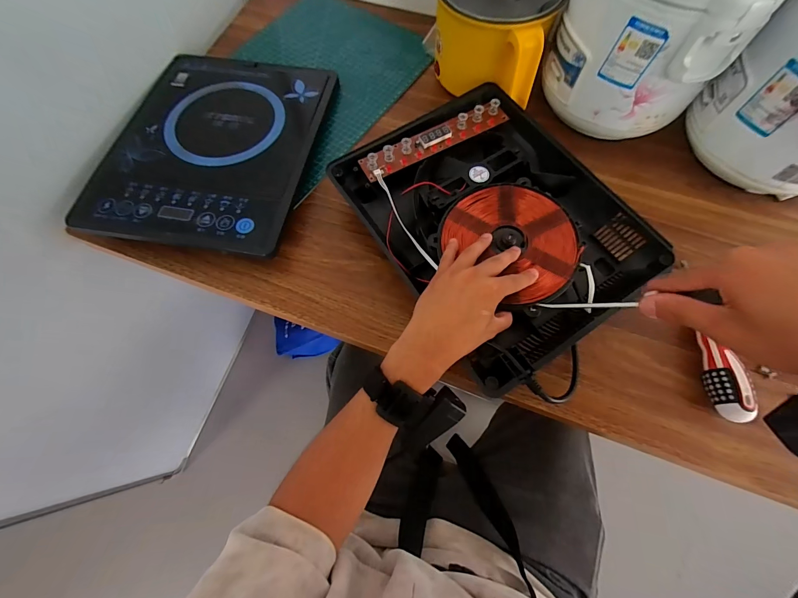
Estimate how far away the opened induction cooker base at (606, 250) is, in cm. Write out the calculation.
Opposite edges: (407, 123), (572, 351)
Physical size ≈ 34.8 cm
Apparent size = √((572 - 407)² + (351 - 123)²) = 281 px
Focal length ≈ 340 px
Depth = focal length · physical size / apparent size = 340 · 34.8 / 281 = 42.1 cm
